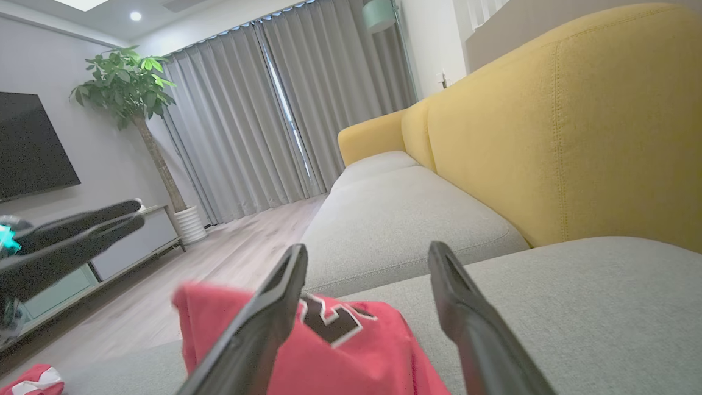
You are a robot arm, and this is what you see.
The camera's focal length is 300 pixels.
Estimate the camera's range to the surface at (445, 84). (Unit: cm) The surface at (445, 84) sits about 216.0 cm away.
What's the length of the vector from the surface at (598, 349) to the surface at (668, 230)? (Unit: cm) Close to 44.8 cm.
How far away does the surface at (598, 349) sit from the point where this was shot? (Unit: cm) Around 22.2 cm.
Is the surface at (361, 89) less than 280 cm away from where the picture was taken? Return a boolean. false
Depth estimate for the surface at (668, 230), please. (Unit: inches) Depth: 19.1 in.
